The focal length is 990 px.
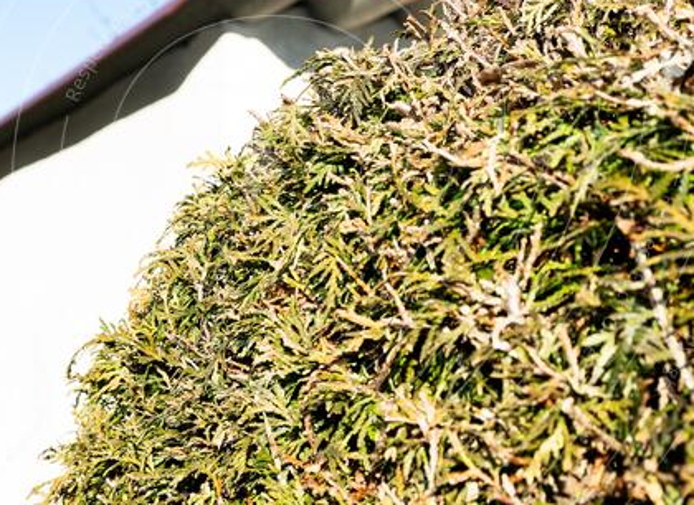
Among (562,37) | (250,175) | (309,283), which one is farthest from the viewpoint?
(250,175)

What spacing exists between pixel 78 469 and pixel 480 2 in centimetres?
216

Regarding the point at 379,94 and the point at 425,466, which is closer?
the point at 425,466

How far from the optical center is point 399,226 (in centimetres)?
264

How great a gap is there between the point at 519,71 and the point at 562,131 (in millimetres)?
269

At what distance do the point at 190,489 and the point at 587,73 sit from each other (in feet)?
5.99

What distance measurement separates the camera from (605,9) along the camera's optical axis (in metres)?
2.51

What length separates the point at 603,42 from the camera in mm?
2492

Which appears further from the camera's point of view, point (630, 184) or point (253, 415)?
point (253, 415)

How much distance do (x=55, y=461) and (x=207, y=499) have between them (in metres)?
1.04

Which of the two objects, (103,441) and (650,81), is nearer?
(650,81)

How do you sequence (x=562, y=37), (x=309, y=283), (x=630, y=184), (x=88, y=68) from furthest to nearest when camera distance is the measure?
(x=88, y=68) > (x=309, y=283) > (x=562, y=37) > (x=630, y=184)

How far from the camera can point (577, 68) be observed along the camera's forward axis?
2307 millimetres

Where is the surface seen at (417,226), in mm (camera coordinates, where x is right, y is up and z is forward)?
(179, 67, 2586)

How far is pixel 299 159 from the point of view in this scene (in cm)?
319

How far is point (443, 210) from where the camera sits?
2.48 m

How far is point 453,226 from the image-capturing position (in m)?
2.49

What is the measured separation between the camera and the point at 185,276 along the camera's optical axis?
3.51 metres

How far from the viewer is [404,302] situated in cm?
255

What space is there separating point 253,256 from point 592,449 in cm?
140

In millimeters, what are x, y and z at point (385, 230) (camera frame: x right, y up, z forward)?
(101, 60, 2658)

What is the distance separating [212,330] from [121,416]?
1.94 ft

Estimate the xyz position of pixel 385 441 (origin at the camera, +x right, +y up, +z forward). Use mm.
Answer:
(92, -460, 2455)
